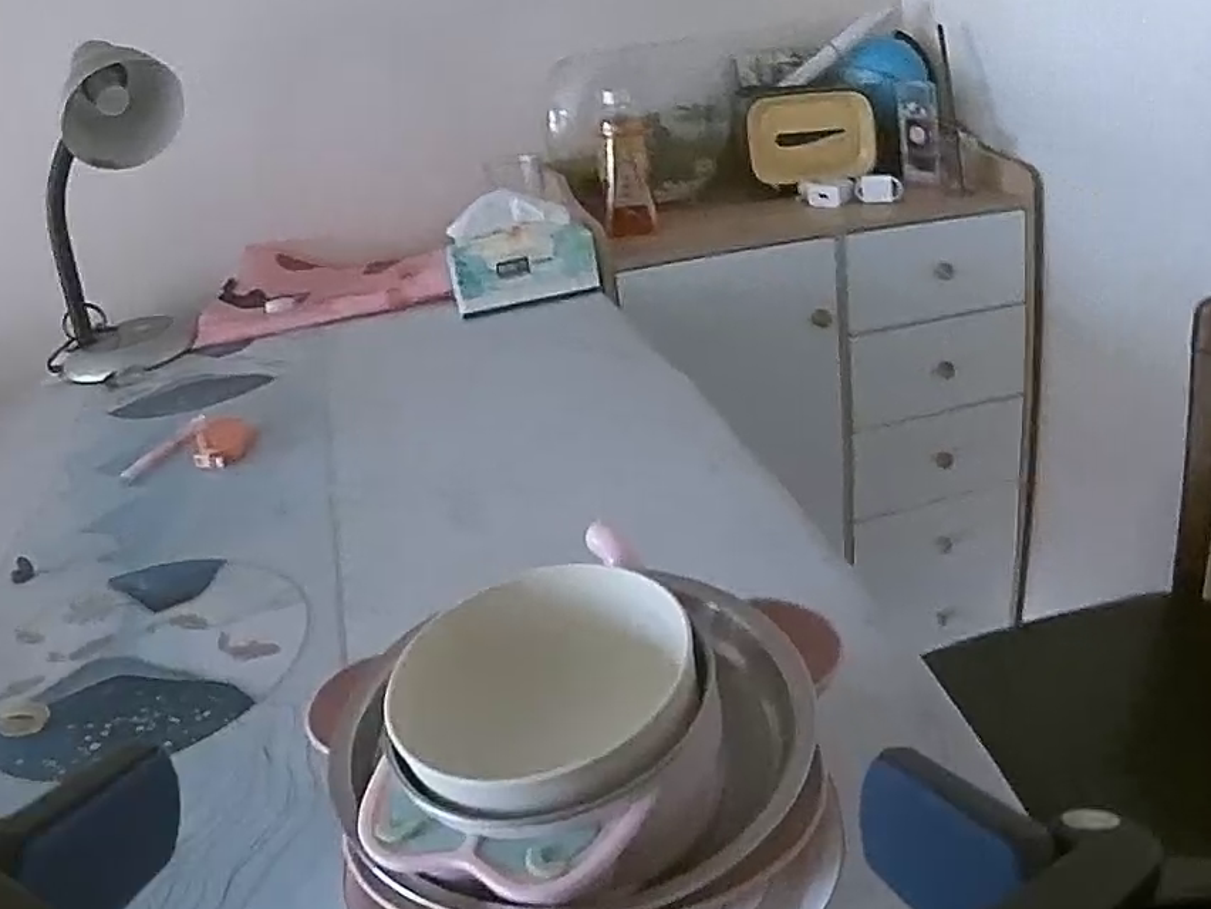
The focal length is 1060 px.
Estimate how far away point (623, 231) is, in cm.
128.2
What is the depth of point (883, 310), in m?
1.28
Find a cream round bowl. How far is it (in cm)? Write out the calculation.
Location: (542, 692)
Endpoints: (393, 743), (693, 643)
Apparent span = √((693 - 393)² + (743 - 643)²) = 316 px
Real span ≈ 10.8 cm
Distance from the camera = focal length · real span / apparent span = 1060 · 10.8 / 316 = 36.2 cm
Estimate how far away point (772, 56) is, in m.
1.43
